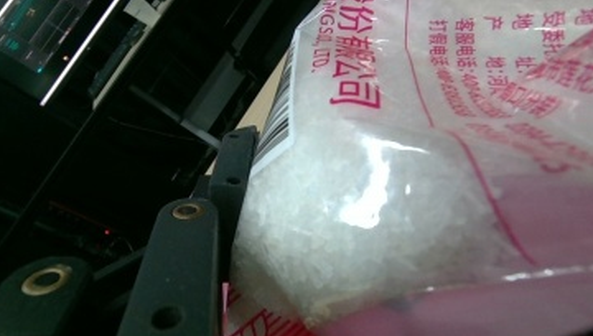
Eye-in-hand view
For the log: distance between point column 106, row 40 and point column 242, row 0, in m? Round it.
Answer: 0.70
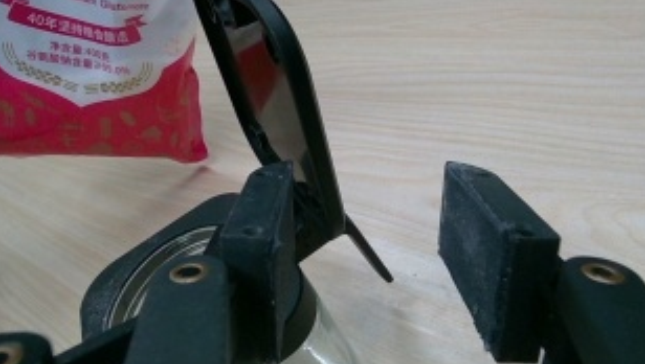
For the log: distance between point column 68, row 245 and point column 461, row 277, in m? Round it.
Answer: 0.33
